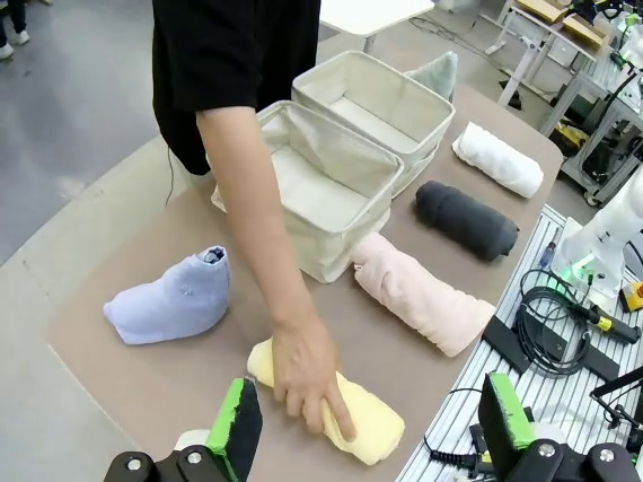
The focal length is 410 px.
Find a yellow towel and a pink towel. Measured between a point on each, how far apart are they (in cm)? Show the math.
Yellow towel: at (379, 426), depth: about 52.3 cm
Pink towel: at (440, 310), depth: about 61.5 cm
Gap across the image: about 17.7 cm
Depth gap = 61.5 - 52.3 = 9.2 cm
Distance = sqrt(gap across the image^2 + depth gap^2) = sqrt(17.7^2 + 9.2^2) = 19.9 cm
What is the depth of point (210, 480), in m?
0.086
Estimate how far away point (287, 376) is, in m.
0.516
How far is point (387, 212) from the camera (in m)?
0.770
